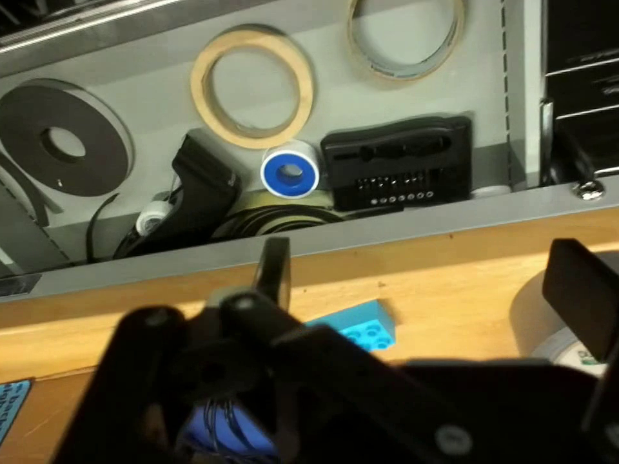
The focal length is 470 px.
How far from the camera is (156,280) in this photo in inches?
17.61

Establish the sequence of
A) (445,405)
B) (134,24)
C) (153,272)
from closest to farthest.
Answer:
(445,405) → (134,24) → (153,272)

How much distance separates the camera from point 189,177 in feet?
1.501

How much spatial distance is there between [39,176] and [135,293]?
0.191m

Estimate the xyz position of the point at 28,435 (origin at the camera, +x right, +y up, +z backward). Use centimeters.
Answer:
(-25.7, -18.7, -44.9)

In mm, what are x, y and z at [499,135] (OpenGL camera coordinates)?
(183, 93, -448)

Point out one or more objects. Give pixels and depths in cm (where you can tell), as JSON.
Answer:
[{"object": "beige tape ring", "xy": [199, 84]}, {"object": "black case", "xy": [400, 151], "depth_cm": 45.2}, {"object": "flat dark roll", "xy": [94, 158], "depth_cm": 49.7}, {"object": "blue-and-white spool", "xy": [277, 177], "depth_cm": 48.7}]

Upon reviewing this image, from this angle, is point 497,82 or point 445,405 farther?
point 497,82

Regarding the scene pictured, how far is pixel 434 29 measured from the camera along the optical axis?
0.401 metres

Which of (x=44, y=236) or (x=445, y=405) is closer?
(x=445, y=405)

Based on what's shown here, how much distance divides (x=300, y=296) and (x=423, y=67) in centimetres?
22.5

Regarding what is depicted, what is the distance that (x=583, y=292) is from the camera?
13.4cm

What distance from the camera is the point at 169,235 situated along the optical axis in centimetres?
50.2

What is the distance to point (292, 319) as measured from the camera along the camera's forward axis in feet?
0.347

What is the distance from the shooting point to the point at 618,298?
0.396 feet

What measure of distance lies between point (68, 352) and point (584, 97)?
0.525 m

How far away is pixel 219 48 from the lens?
40.7 centimetres

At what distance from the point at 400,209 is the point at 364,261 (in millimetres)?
122
